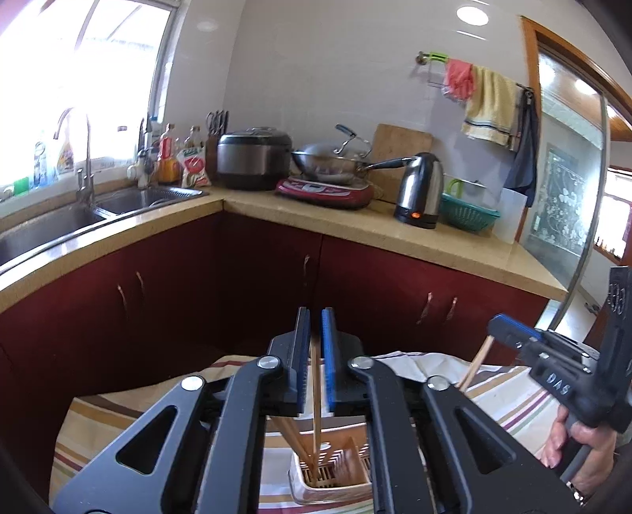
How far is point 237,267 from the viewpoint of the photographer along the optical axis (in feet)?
2.64

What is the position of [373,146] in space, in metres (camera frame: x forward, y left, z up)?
(1.003, -0.257, 0.490)

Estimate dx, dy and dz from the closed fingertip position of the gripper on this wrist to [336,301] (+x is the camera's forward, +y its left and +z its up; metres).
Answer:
(0.573, -0.059, -0.102)

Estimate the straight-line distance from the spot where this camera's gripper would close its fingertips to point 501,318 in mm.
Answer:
166

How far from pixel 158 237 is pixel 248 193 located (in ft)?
1.28

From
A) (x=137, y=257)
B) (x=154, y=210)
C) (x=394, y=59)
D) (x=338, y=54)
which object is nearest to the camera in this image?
(x=137, y=257)

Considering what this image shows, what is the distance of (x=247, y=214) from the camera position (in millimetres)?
708

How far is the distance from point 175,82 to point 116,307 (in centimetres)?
111.5

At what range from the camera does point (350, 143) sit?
71.7cm

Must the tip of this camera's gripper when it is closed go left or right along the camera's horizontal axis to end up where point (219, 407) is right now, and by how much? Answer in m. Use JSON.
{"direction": "left", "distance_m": 0.029}

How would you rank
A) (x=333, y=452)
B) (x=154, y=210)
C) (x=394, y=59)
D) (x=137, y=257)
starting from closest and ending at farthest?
(x=333, y=452) → (x=137, y=257) → (x=154, y=210) → (x=394, y=59)

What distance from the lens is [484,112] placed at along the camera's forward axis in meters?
0.70

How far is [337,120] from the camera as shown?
1.05 meters

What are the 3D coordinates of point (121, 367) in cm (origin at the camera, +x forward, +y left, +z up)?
(42.8, 50.8, -29.1)

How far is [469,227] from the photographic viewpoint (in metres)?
0.76

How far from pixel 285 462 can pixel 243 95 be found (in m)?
1.58

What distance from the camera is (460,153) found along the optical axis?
0.88 meters

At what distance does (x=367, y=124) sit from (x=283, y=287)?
826 mm

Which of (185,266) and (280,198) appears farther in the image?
(280,198)

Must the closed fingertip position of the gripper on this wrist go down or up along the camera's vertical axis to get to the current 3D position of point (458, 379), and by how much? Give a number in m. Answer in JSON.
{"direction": "down", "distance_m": 0.230}

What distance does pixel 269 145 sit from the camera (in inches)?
31.76

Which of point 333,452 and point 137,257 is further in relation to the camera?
point 137,257

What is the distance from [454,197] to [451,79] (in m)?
0.51

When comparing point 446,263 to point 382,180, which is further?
point 382,180

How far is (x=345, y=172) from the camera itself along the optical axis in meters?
0.78

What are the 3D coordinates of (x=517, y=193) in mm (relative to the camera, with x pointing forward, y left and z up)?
(664, -761, 233)

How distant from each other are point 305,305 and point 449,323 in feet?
1.44
